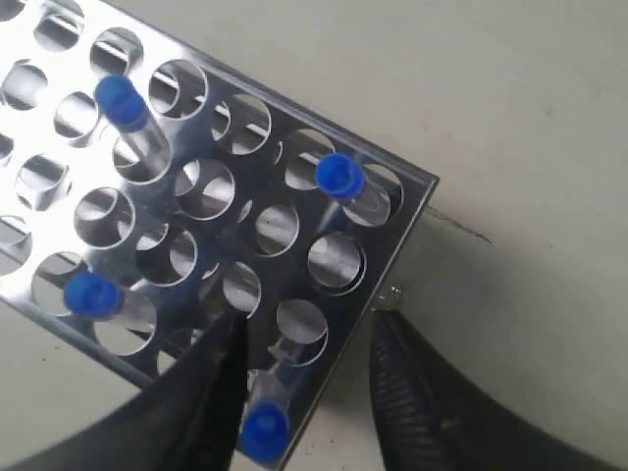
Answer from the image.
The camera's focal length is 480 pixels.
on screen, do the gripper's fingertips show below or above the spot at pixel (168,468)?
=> above
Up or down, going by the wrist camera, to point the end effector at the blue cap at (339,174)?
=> up
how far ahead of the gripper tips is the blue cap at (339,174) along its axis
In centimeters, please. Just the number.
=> 2.6
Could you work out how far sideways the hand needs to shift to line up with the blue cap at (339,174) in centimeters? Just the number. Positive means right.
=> 0.8
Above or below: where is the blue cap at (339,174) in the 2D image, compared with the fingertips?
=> above
